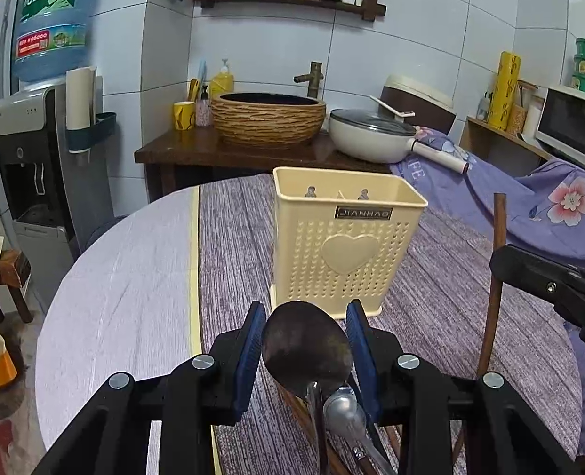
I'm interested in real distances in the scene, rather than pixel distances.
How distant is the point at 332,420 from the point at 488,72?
58.62 inches

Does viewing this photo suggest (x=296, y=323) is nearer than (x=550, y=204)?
Yes

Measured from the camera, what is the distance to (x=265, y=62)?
3.363 ft

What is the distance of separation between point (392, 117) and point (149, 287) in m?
0.894

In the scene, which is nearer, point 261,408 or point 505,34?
point 261,408

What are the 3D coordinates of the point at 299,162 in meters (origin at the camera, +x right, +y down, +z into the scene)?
(0.019, -0.209, 0.788)

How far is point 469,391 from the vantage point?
0.063m

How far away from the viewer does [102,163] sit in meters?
0.822

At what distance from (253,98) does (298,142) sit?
0.328 m

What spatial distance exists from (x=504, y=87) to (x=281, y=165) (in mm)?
1007

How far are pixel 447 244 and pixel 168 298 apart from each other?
47.1cm

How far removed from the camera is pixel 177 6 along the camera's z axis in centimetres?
74.2

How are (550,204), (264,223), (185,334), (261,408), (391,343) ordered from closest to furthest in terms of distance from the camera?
(391,343)
(261,408)
(185,334)
(264,223)
(550,204)

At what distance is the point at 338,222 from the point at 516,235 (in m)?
0.667

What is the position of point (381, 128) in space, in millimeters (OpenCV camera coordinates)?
(246, -306, 738)

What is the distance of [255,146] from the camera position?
841mm

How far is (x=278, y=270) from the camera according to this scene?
279 millimetres

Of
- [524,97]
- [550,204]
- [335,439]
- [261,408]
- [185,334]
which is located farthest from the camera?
[524,97]

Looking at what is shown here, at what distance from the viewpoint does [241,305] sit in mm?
327

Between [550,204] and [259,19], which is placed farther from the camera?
[259,19]

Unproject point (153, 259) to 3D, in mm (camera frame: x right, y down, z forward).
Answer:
(-197, 31, 374)

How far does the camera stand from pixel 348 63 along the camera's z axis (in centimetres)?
101.8

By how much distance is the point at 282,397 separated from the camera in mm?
237
